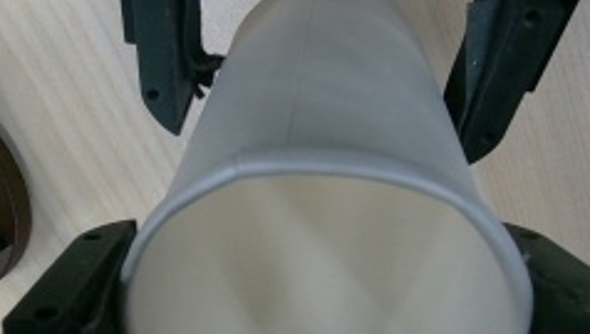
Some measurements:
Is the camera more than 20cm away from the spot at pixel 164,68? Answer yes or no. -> no
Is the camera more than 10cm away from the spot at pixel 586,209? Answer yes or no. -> yes
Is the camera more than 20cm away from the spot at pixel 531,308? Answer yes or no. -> no
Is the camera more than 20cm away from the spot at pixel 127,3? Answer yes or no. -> no
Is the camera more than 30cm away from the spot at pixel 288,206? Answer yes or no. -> no
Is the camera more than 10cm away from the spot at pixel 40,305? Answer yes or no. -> no
